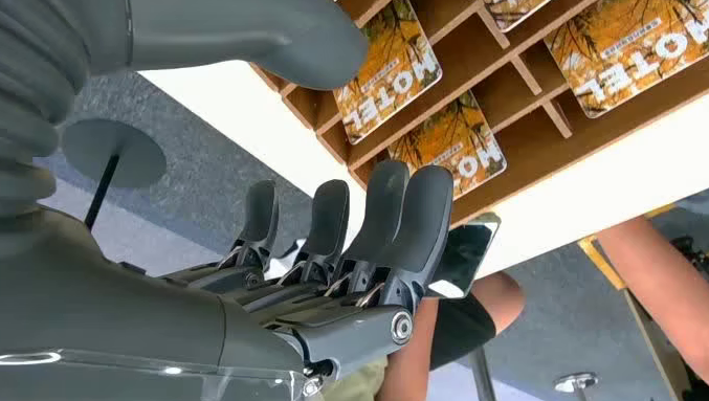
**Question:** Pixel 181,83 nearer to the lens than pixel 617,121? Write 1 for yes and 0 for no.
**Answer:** 0

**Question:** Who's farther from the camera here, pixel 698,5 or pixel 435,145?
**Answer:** pixel 435,145

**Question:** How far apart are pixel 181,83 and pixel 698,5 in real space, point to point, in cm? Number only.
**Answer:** 29.4

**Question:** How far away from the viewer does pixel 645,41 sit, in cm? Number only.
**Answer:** 18.6

